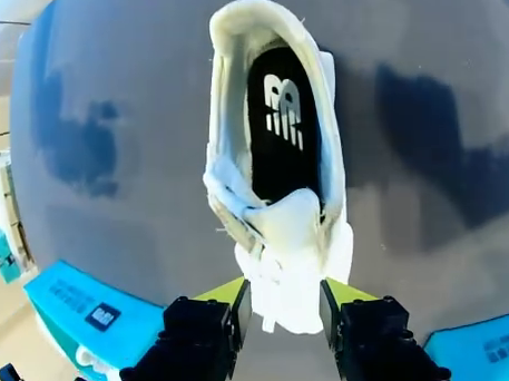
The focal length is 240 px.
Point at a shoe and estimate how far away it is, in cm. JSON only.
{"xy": [274, 172], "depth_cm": 19.1}
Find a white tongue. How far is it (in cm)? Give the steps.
Location: (286, 223)
Edges: (262, 235), (319, 213)
Apparent span = sqrt((319 - 262)^2 + (235 - 213)^2) = 61 px
True span ≈ 3.8 cm
Distance = focal length * true span / apparent span = 240 * 3.8 / 61 = 15.0 cm
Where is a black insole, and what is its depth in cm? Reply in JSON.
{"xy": [280, 95], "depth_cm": 16.9}
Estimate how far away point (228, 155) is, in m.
0.147
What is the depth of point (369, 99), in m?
0.199
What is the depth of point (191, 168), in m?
0.240
